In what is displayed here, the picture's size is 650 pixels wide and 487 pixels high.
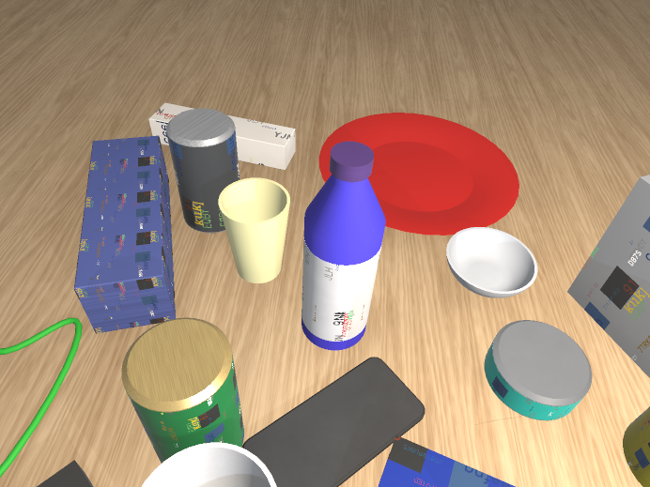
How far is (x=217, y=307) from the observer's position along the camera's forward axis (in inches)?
19.06

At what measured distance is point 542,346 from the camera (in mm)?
428

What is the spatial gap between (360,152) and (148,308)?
0.805 feet

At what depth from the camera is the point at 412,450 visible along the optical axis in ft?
1.175

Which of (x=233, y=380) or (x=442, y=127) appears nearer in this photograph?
(x=233, y=380)

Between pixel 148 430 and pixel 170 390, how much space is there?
47mm

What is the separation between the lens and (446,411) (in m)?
0.419

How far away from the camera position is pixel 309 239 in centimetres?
37.4

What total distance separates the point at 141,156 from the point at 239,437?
32.2cm

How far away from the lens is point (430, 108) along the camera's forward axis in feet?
2.543

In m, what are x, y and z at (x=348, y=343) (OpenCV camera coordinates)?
(0.021, 0.092, 0.452)

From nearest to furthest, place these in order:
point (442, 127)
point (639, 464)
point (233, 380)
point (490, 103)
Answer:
point (233, 380), point (639, 464), point (442, 127), point (490, 103)

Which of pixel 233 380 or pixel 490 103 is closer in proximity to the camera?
pixel 233 380

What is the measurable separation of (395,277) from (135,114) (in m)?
0.453

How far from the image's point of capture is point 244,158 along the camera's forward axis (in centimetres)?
64.6

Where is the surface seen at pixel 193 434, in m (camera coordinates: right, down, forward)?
(-0.082, 0.120, 0.312)

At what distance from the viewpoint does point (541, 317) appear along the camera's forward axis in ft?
1.621
